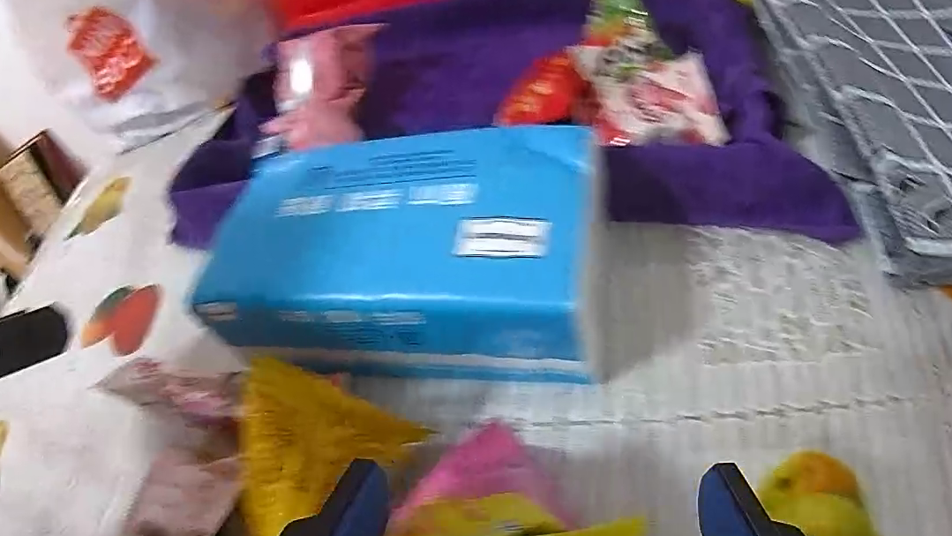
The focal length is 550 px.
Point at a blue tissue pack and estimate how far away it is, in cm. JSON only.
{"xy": [411, 247], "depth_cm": 16.9}
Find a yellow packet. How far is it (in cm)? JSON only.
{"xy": [304, 450], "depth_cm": 14.8}
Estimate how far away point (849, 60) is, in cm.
21.6
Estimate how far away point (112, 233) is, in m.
0.33
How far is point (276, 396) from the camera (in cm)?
14.3
